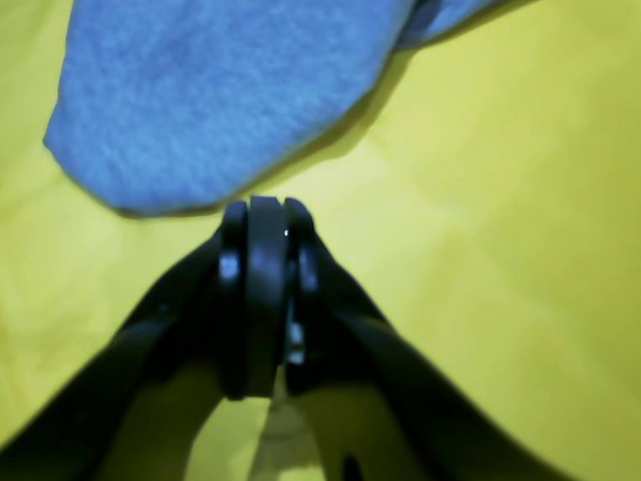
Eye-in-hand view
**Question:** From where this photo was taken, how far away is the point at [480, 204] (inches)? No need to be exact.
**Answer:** 9

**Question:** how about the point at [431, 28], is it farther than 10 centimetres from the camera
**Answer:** Yes

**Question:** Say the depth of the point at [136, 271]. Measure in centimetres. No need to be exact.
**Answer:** 23

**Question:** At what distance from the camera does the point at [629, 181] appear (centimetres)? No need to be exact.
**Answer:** 23

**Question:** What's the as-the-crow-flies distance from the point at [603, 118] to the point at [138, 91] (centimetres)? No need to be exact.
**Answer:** 23

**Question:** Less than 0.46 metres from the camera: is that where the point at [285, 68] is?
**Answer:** Yes

